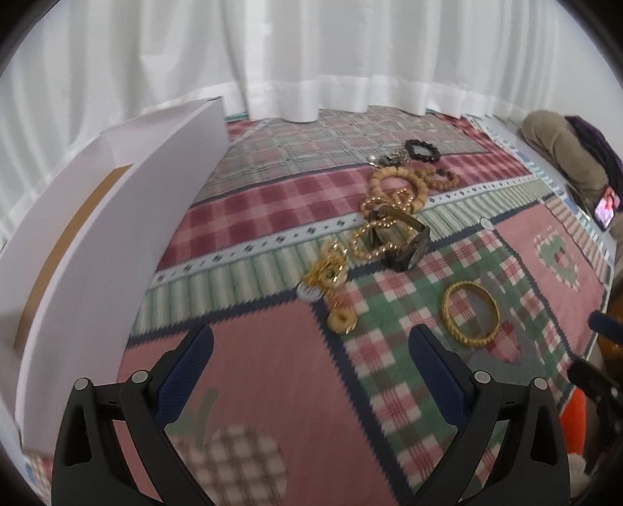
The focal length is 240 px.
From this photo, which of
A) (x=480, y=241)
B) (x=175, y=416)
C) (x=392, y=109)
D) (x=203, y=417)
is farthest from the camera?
(x=392, y=109)

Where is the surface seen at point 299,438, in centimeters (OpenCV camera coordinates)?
(-0.7, 12.3, 13.1)

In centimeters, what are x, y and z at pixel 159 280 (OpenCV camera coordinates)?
(-15.4, 2.3, 21.1)

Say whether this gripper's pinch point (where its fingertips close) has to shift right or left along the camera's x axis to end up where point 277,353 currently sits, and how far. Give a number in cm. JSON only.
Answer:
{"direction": "left", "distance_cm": 2.4}

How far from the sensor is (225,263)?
0.22 meters

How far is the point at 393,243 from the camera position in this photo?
0.21m

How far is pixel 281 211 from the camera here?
0.869ft

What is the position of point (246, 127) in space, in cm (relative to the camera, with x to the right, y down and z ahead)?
(-12.8, -26.4, 42.8)

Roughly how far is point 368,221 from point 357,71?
15.73 inches

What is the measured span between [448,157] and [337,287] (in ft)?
1.13

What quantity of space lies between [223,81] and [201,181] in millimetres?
310

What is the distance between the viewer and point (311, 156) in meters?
0.34

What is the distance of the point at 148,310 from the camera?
0.19m

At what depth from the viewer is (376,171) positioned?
302 millimetres

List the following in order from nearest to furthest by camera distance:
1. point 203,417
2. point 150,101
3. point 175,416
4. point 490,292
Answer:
point 175,416, point 203,417, point 490,292, point 150,101

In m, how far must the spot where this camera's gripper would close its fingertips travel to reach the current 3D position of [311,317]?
0.06

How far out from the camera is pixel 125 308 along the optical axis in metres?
0.17

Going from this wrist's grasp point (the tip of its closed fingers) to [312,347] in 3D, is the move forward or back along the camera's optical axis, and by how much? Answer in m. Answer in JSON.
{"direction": "forward", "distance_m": 0.043}

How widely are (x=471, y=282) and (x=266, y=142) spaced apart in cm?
37.3

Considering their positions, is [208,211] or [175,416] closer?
[175,416]

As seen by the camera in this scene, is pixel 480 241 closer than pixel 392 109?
Yes

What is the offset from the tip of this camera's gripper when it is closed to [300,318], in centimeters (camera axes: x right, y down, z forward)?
(-0.7, 1.4, 5.8)

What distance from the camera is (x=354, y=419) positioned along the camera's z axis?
5.42 inches

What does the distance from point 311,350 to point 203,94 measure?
0.54 meters

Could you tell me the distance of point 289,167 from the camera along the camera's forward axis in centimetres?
32.2

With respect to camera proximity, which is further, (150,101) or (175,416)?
(150,101)

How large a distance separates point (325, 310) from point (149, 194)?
203 mm
